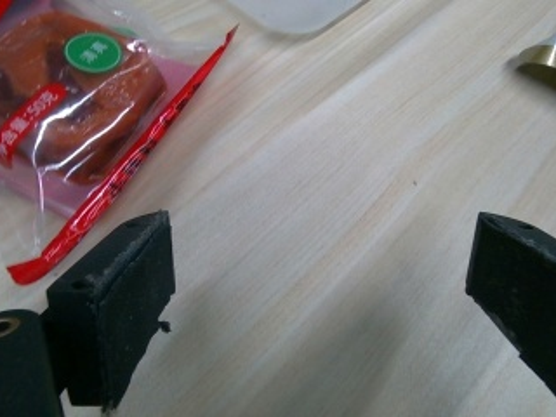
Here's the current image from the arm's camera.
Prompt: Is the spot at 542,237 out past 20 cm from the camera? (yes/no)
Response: no

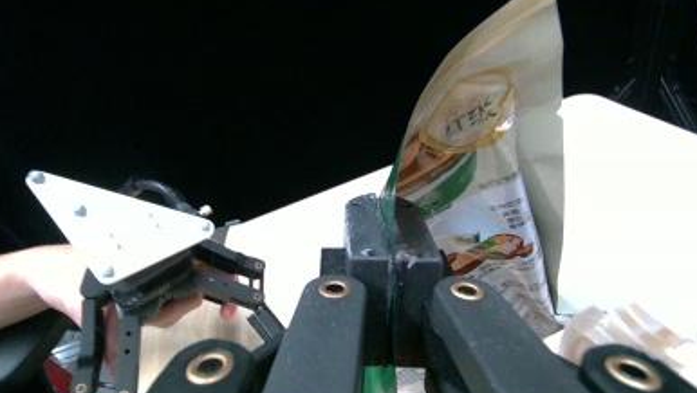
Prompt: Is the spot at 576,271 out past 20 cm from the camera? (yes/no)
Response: yes

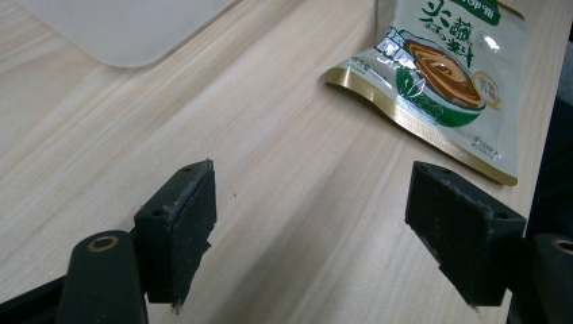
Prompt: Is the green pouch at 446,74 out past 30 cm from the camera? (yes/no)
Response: no

